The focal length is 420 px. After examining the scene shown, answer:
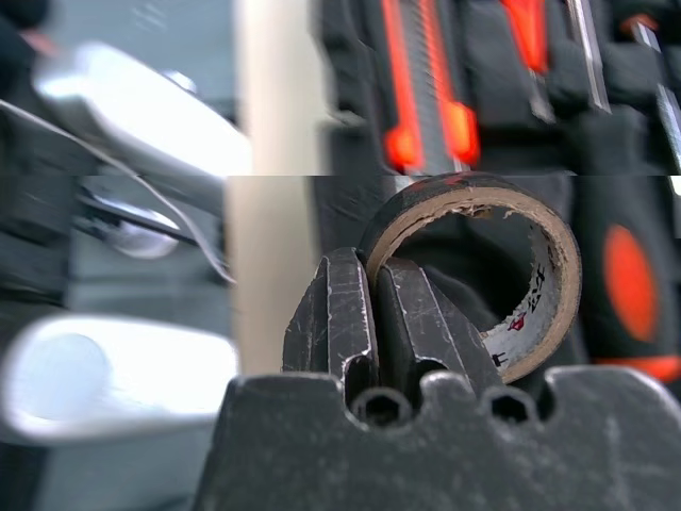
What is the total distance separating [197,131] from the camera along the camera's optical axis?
1.303ft

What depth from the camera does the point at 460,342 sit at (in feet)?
0.21

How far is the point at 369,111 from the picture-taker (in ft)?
0.47

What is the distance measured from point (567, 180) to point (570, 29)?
0.200ft

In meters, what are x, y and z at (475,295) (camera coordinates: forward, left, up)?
(0.129, -0.042, -0.013)

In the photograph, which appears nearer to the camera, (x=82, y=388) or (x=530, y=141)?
(x=530, y=141)

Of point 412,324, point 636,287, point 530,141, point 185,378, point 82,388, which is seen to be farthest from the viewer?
point 185,378

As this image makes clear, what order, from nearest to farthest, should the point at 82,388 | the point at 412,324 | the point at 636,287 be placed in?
1. the point at 412,324
2. the point at 636,287
3. the point at 82,388

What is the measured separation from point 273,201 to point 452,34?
0.299 ft

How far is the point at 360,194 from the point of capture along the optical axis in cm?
13.7

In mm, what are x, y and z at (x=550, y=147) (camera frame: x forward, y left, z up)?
(150, -76, 37)

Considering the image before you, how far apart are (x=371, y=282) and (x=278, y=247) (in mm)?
80

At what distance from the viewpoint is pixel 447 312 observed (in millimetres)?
70

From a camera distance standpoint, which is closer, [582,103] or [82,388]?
[582,103]

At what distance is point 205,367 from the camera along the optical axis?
0.36 meters

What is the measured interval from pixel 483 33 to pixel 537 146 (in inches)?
1.80

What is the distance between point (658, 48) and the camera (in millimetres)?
149

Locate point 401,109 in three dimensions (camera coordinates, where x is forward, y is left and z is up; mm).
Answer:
(148, -23, 50)

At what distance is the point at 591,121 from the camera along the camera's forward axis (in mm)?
140

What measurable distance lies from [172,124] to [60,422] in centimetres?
25.3

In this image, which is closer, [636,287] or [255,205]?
[636,287]

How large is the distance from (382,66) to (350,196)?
0.05 meters

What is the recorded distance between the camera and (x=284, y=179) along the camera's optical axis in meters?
0.17
